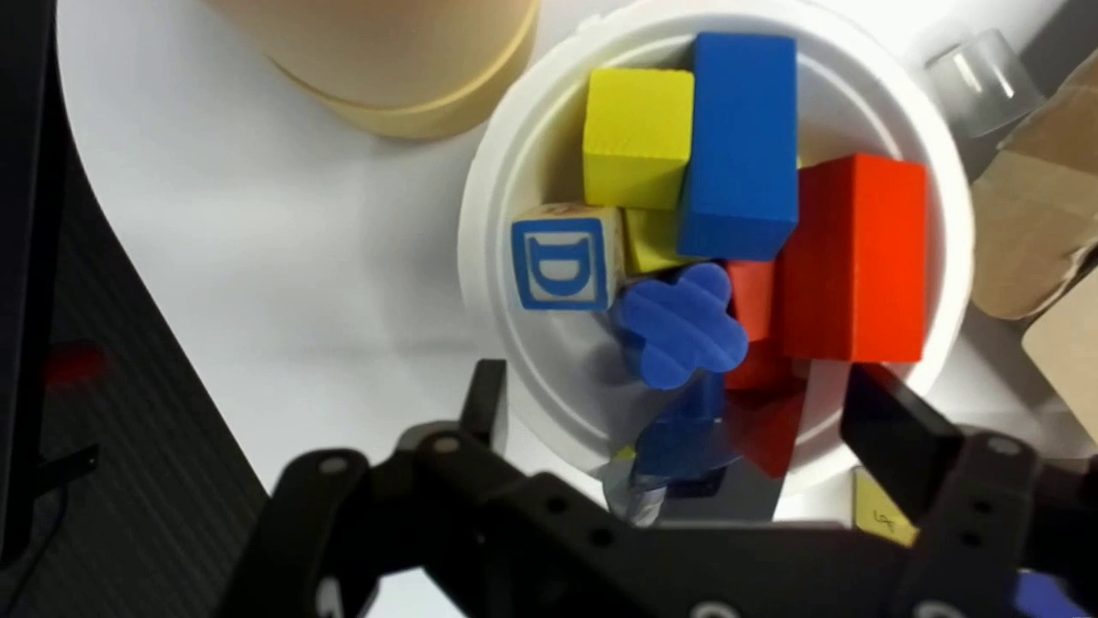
Q1. Need depth of the white bowl at <951, 206> from the camera. Report lengths in inches. Format: JSON
A1. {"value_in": 7.2}

Q2. How about the blue flower-shaped block at <683, 324>, does it exceed 2 in across? Format: JSON
A2. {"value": false}

Q3. Please tell me the depth of the blue cube at <743, 142> as seen from the camera. Report lengths in inches. Format: JSON
A3. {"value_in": 6.7}

